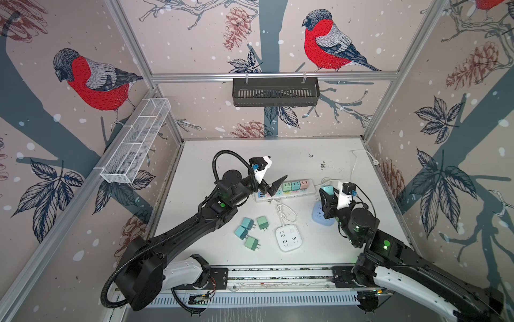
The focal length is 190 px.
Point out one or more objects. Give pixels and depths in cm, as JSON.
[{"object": "white power strip cable", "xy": [375, 162], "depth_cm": 114.4}, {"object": "teal charger plug", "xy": [241, 232], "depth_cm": 84.1}, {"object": "white square socket cube", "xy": [288, 237], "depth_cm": 82.4}, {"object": "white cube socket cable", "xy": [285, 212], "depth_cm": 92.4}, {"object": "teal charger plug", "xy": [248, 223], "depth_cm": 87.1}]
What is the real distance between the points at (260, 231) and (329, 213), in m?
0.355
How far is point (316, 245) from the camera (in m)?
0.827
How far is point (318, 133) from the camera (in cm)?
125.7
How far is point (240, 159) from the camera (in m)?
0.577
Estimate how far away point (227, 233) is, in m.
0.861
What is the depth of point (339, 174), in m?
1.061
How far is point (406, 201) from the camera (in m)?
0.921
